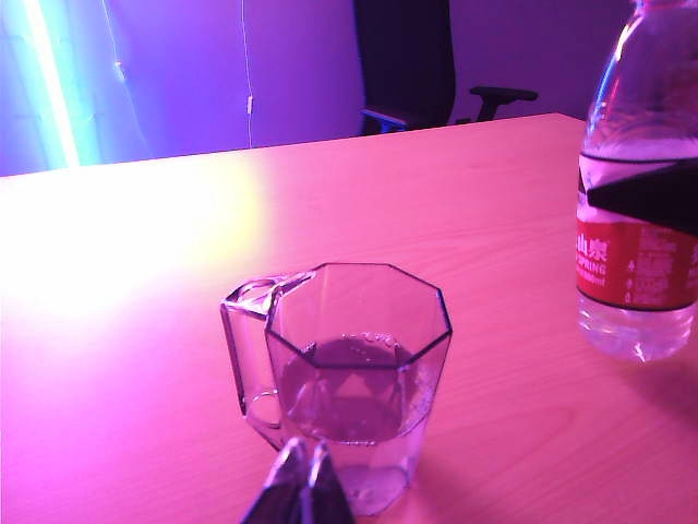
### What's the camera's distance to the point at (621, 499), in centimetres? Roughly is fine. Answer in a sentence.
From the lens, the point at (621, 499) is about 25cm away.

### the depth at the mug at pixel (356, 371), in centimetres? Roughly is fine. Answer in a sentence. Answer "n/a" if you can't see it.
Measured from the camera, the mug at pixel (356, 371) is 18cm away.

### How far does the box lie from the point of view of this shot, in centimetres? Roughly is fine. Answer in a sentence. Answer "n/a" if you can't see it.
n/a

### Where in the image can you see the bottle? Answer "n/a" if you can't see it.
(638, 251)

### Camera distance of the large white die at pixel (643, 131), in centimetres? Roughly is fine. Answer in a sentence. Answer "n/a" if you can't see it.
n/a

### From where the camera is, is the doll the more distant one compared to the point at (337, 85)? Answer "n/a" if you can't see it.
n/a

### Find a chair. Give the pixel, then the depth in centimetres. Answer "n/a" if you can't see it.
(405, 61), 174cm

